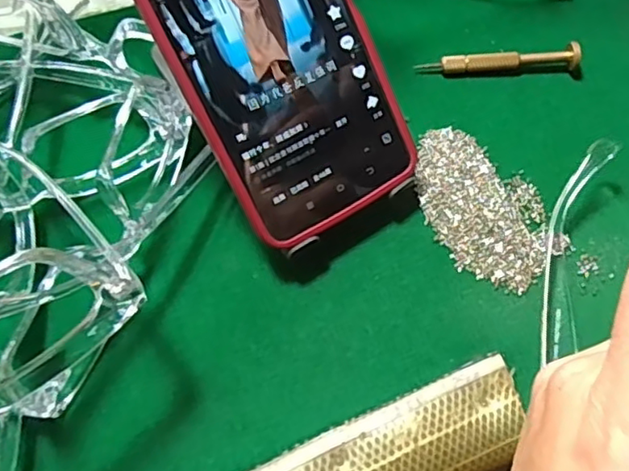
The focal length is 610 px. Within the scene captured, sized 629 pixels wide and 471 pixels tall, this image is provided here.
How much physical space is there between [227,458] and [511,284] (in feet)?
0.455

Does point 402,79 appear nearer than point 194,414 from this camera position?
No

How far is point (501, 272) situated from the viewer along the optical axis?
0.901 ft

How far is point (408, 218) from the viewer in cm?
28.9

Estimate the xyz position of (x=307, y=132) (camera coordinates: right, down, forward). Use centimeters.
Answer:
(-0.3, -4.4, 25.8)

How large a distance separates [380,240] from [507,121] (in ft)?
0.311

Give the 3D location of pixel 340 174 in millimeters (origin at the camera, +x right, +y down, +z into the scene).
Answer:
(12, -27, 266)

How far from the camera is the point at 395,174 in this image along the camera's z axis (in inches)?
10.79

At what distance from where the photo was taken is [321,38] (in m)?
0.250

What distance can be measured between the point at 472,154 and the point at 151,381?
0.176 metres

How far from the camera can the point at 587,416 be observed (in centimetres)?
13.5

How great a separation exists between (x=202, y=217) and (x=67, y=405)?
9.2cm

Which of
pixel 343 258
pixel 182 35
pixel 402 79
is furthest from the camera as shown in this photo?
pixel 402 79

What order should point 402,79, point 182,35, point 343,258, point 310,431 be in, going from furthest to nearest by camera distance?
point 402,79 → point 343,258 → point 310,431 → point 182,35

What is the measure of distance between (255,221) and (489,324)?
4.40 inches

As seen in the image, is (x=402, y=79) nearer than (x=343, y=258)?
No

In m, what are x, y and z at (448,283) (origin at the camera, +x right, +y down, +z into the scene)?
(0.061, 0.021, 0.276)

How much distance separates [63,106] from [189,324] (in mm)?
137

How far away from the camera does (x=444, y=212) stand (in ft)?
0.930

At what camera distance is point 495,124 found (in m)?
0.305

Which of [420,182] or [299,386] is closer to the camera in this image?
[299,386]

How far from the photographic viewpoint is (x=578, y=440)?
13.6 cm

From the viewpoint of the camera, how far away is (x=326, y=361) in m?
0.266
